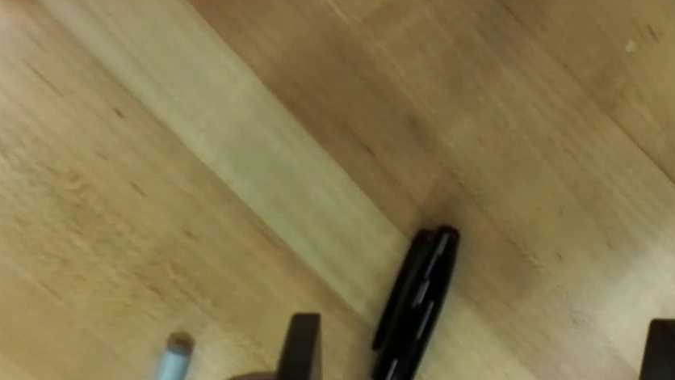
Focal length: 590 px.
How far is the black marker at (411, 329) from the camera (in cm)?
17.8
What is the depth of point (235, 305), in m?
0.172
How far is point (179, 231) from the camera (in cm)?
16.5
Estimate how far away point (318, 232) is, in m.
0.171
